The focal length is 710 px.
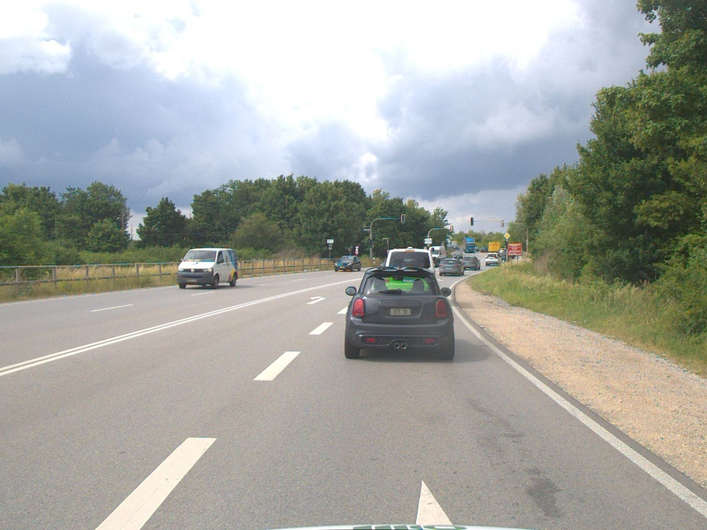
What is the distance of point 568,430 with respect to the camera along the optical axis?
6.48m

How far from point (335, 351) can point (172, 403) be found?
16.0 feet

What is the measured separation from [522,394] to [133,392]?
4476mm

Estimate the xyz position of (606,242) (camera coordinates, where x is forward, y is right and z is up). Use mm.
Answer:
(29453, 10519, 891)

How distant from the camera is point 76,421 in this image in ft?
22.4

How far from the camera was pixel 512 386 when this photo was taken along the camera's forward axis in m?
8.73

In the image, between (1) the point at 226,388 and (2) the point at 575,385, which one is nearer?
(1) the point at 226,388

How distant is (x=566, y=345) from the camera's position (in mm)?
14367

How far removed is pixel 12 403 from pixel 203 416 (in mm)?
2215

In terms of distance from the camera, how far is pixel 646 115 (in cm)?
1222

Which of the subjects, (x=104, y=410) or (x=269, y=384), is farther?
(x=269, y=384)

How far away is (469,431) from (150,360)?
6115 mm

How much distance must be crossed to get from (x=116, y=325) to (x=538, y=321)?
37.3 ft

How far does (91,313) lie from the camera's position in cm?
2019

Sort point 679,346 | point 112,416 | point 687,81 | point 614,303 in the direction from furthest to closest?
point 614,303 > point 679,346 > point 687,81 > point 112,416

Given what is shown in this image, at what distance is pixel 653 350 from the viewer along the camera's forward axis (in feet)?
46.8

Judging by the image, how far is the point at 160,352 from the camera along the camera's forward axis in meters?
11.9

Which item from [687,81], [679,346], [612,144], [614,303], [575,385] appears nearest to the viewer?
[575,385]

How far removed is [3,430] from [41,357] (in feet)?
16.9

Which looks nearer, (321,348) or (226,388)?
(226,388)

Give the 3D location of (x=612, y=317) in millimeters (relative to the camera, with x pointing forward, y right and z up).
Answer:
(20041, 7339, -1416)

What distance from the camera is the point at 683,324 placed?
16.6m

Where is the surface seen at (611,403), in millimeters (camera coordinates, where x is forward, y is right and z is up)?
(8156, 2976, -1522)
